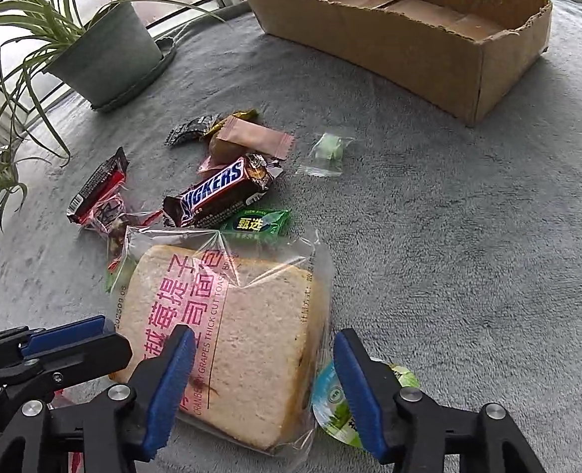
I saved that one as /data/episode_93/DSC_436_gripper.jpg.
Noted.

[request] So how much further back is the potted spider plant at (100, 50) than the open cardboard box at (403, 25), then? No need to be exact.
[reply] About 12 cm.
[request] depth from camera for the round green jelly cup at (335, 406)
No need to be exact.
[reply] About 11 cm.
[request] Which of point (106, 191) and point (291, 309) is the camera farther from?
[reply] Point (106, 191).
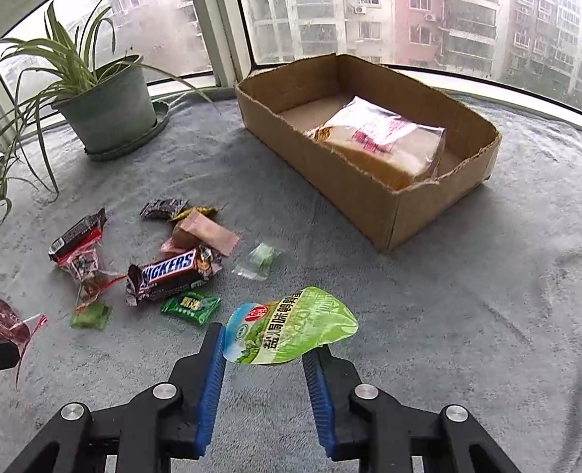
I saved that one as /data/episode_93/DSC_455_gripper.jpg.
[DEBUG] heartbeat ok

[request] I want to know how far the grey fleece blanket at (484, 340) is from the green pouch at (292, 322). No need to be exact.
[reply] About 16 cm.
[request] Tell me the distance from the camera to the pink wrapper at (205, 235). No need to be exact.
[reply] About 25 cm.
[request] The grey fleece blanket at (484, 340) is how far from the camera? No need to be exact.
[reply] About 18 cm.
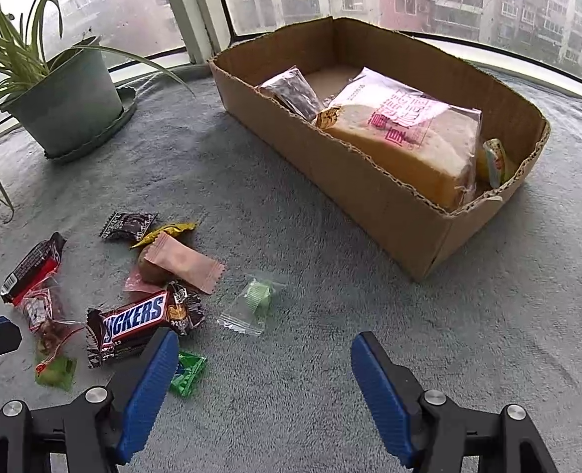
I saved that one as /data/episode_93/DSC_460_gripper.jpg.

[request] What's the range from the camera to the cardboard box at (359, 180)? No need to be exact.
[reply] About 16 cm.
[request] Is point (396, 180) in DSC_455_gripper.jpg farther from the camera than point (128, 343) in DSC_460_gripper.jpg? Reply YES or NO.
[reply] YES.
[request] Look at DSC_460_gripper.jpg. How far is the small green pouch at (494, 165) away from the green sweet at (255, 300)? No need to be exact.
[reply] About 19 cm.
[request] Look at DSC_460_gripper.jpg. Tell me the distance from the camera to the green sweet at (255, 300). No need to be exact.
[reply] About 17 cm.
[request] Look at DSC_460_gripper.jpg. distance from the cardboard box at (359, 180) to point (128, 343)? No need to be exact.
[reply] About 16 cm.
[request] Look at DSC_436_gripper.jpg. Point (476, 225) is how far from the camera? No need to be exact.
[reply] About 14 cm.
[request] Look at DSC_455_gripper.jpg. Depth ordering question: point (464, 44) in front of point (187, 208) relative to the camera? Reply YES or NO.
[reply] NO.
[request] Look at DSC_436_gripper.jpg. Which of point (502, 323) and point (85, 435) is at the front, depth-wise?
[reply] Point (85, 435).
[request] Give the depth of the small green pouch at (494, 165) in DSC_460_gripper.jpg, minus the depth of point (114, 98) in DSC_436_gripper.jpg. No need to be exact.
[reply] -14 cm.
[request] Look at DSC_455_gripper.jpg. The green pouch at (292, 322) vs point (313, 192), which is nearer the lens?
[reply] The green pouch at (292, 322).
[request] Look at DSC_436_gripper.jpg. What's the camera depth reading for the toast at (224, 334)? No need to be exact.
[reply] About 12 cm.
